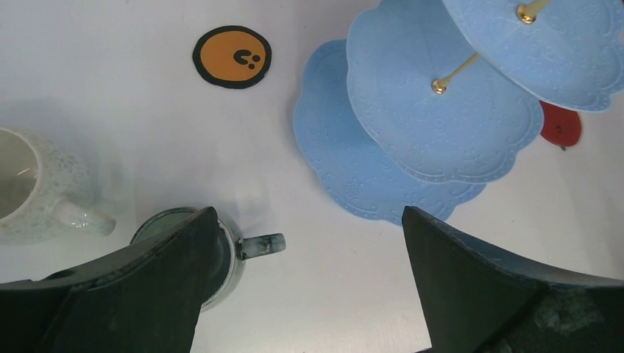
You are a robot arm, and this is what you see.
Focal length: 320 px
The white mug located at [46, 180], left of the hand or right of it?
left

tcp to the white mug located at [46, 180] along the approach axis, how far
6.6 cm

